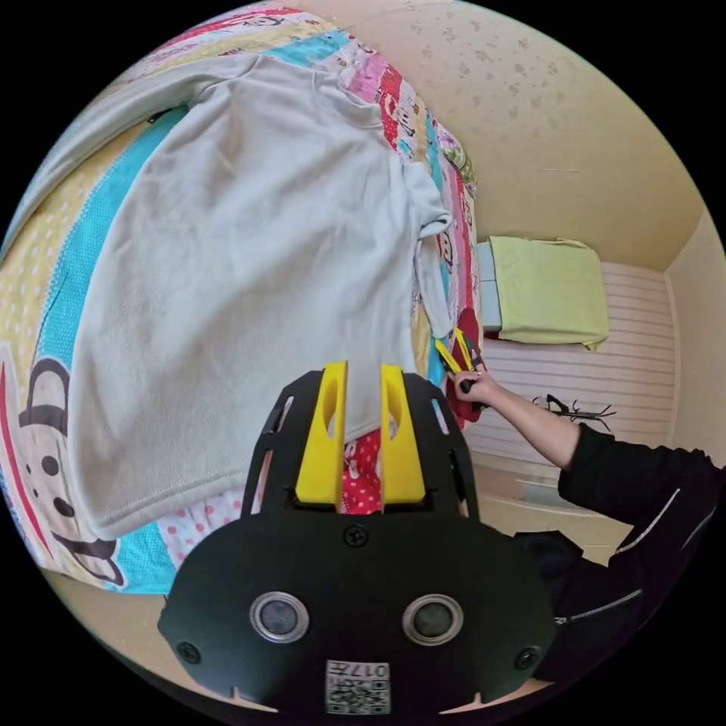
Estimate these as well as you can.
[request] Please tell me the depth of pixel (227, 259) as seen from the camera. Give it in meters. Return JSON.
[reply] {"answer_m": 0.162}
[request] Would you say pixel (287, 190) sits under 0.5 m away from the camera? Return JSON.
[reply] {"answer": true}
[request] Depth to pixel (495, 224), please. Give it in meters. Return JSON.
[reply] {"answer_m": 1.523}
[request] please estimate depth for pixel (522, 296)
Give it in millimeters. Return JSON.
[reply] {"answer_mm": 1610}
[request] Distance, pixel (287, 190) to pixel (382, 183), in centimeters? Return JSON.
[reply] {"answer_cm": 25.2}
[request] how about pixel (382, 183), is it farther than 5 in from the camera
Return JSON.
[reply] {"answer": true}
